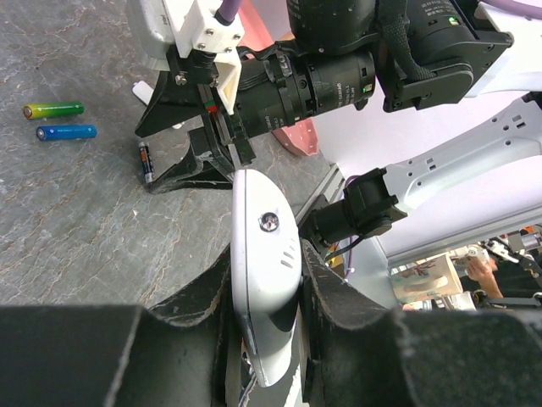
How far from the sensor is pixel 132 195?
289 mm

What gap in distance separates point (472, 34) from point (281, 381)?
349 millimetres

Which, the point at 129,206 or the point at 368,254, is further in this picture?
the point at 368,254

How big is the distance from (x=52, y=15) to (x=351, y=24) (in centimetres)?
27.0

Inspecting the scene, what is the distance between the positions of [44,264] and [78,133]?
10.6 centimetres

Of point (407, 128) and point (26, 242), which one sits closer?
point (26, 242)

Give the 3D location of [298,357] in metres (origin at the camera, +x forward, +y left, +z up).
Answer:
(0.386, -0.026, -0.179)

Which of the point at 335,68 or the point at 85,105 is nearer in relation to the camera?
the point at 335,68

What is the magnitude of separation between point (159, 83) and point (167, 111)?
0.027m

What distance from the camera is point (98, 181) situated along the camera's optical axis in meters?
0.267

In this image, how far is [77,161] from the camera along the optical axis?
0.258 meters

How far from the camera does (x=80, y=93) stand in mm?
285

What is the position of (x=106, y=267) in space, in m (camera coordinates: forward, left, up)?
(0.244, 0.126, -0.047)

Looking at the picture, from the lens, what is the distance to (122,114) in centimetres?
31.6

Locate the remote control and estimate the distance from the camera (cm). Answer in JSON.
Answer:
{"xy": [258, 220], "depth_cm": 9.2}

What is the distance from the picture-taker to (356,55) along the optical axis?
23.3 cm

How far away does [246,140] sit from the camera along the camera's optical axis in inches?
9.90

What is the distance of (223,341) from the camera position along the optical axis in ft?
0.262
